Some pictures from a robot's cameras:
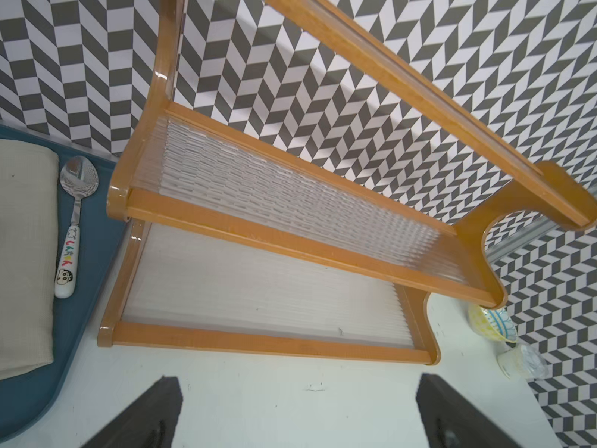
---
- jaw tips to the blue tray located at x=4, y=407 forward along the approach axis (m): 0.06
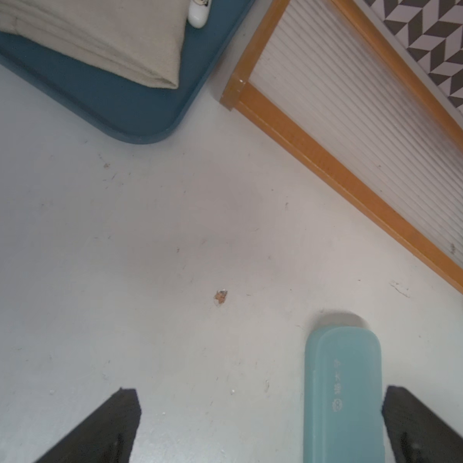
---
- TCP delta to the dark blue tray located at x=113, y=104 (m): 0.10 left, 0.09 up and 0.15 forward
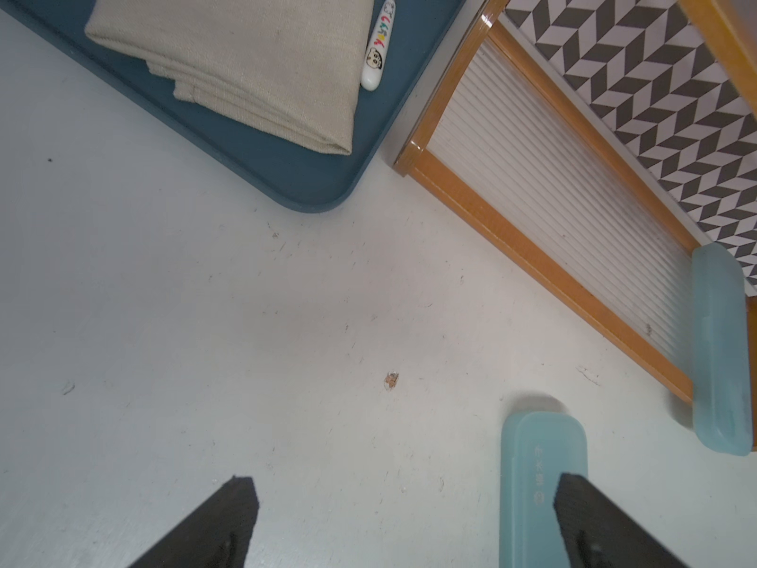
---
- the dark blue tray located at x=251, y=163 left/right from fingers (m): 0.09 left
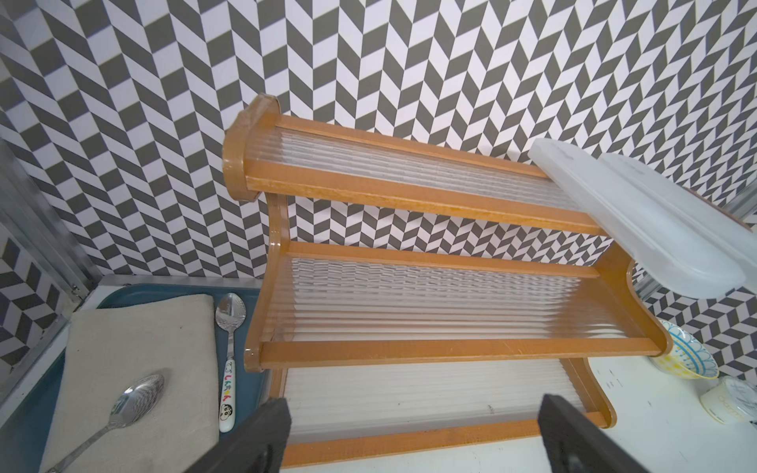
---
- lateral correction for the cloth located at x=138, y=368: left
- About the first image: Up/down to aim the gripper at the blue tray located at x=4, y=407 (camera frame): down
